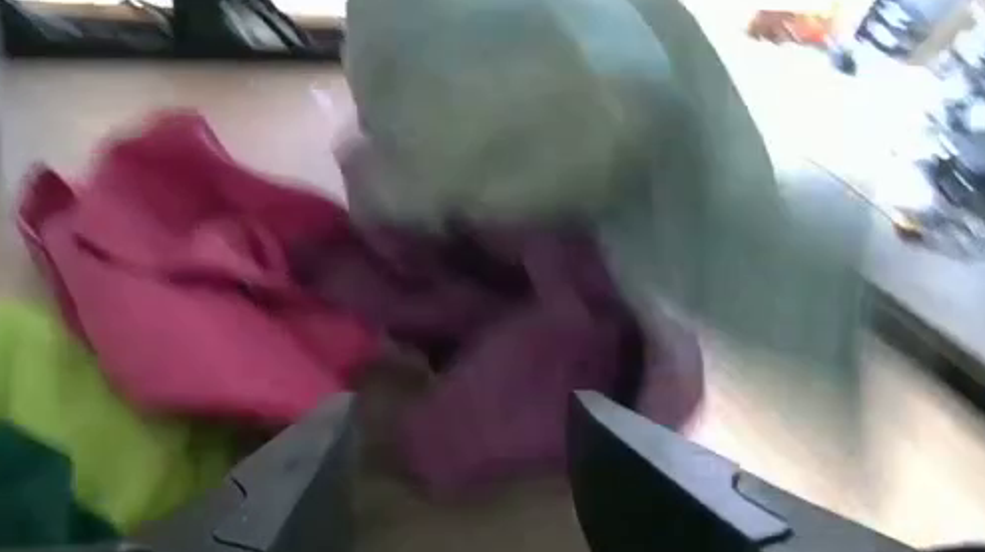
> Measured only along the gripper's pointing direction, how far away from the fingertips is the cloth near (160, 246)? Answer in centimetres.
Approximately 16.2 cm.
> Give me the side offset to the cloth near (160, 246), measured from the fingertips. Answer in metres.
Just about 0.113 m to the left.
